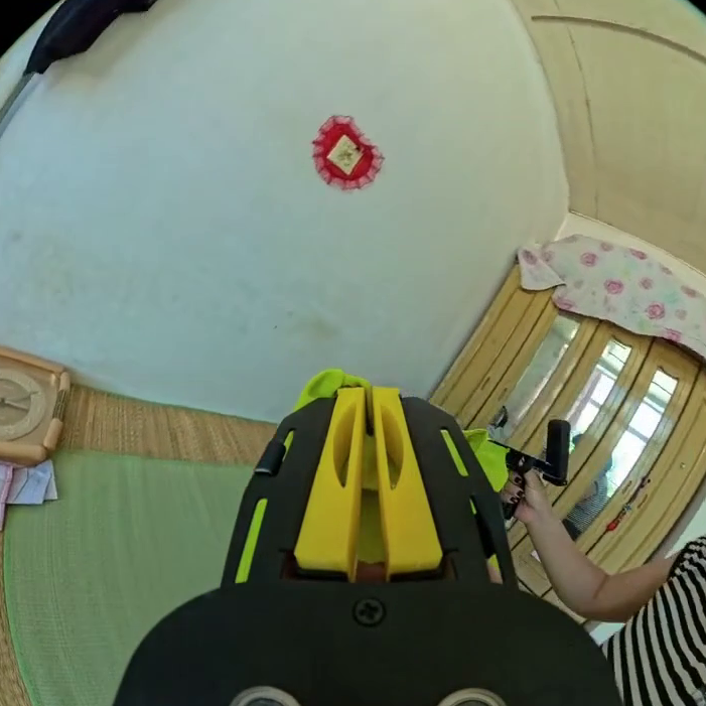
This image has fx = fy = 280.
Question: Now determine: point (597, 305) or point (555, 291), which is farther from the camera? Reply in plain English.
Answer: Point (555, 291) is deeper.

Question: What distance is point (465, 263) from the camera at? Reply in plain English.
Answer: Close to 1.45m.

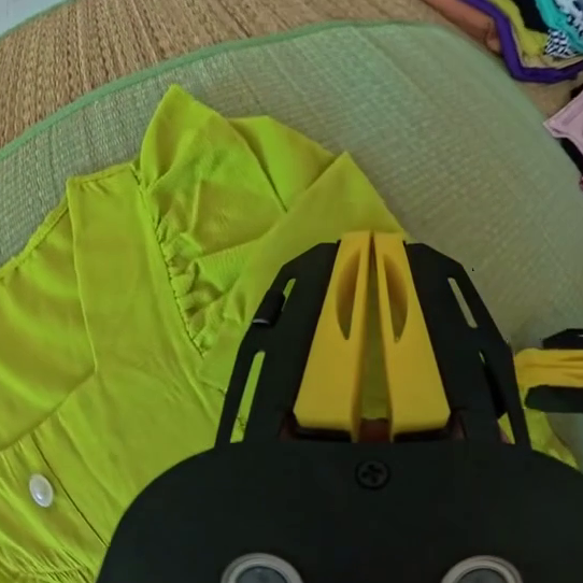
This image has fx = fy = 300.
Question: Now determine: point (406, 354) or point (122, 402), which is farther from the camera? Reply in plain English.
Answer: Point (122, 402) is deeper.

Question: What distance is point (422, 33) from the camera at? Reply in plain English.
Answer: Close to 0.28m.

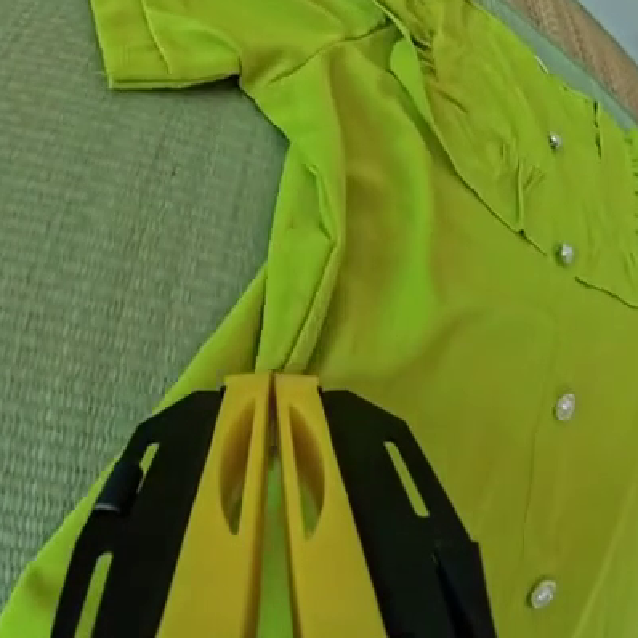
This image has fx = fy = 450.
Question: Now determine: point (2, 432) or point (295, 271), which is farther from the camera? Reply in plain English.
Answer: Point (295, 271) is deeper.

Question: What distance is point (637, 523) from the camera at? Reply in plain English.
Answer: Close to 0.33m.

